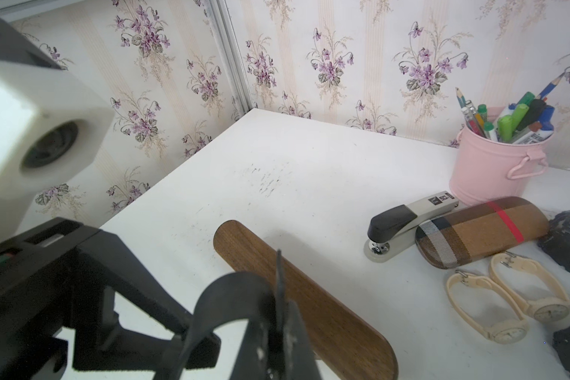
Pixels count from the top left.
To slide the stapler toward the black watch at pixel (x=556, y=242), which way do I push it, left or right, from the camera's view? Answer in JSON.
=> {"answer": "right"}
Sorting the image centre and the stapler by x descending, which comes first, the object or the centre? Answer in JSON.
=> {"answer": "the object"}
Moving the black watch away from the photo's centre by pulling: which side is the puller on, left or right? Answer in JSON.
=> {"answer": "right"}
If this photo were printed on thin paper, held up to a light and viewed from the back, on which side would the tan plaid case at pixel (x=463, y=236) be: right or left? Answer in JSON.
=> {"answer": "left"}
